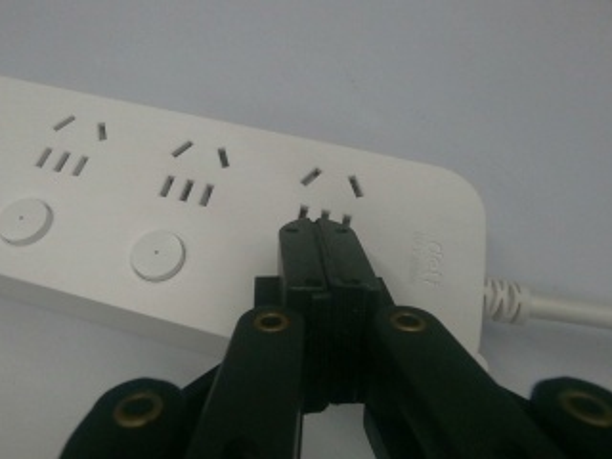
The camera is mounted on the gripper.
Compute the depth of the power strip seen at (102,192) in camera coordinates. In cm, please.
12.0 cm
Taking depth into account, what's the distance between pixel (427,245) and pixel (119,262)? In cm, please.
8.6 cm
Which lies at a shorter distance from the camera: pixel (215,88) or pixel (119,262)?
pixel (119,262)
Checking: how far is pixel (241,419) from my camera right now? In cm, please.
5.0 cm
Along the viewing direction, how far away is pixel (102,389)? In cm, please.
12.4 cm
